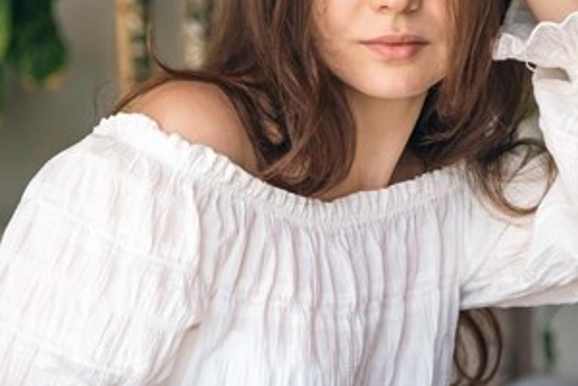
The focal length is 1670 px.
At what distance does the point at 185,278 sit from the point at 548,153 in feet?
1.88

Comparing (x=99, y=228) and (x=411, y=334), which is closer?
(x=99, y=228)

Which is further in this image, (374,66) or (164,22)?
(164,22)

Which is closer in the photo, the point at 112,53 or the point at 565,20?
the point at 565,20

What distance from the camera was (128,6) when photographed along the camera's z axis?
14.8 feet

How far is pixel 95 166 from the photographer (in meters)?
1.57

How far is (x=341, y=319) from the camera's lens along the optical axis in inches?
71.8

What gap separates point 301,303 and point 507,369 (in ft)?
7.93

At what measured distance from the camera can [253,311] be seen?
1.71 metres

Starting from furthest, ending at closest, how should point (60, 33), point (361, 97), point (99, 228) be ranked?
1. point (60, 33)
2. point (361, 97)
3. point (99, 228)

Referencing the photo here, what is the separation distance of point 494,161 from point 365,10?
14.8 inches

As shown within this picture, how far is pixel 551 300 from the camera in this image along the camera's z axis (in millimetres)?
2006

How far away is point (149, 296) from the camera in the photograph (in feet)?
5.09

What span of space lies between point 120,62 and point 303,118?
295cm

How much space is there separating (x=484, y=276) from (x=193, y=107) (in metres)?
0.49

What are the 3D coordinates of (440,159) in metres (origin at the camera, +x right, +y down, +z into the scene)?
(0.18, -0.04, 2.01)

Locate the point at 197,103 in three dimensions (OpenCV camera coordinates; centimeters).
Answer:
(-9, -9, 169)

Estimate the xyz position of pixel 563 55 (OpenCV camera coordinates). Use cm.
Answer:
(29, -15, 175)

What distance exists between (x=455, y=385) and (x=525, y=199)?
0.36 metres

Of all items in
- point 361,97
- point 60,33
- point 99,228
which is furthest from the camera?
point 60,33

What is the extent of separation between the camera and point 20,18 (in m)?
4.52

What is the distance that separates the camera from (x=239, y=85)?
180 cm

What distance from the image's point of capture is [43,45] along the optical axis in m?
4.52
